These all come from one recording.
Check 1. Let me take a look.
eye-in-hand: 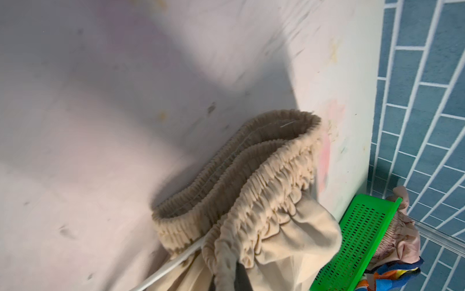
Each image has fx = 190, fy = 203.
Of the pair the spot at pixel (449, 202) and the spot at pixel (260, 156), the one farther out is the spot at pixel (449, 202).
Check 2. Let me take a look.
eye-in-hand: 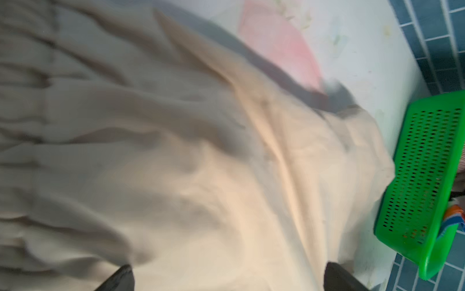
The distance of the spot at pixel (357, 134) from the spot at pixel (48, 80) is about 29.2 cm.
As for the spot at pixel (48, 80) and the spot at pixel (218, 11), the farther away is the spot at pixel (218, 11).
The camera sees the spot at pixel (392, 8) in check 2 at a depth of 35.4 cm.
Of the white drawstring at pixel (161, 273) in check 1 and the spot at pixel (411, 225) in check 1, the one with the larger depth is the spot at pixel (411, 225) in check 1.
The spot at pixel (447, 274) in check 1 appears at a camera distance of 64.8 cm.
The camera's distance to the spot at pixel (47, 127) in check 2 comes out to 11.2 cm.
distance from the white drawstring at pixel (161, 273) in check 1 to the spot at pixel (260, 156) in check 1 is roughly 9.4 cm
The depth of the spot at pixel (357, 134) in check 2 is 24.4 cm.
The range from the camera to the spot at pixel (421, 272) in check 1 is 67.7 cm.
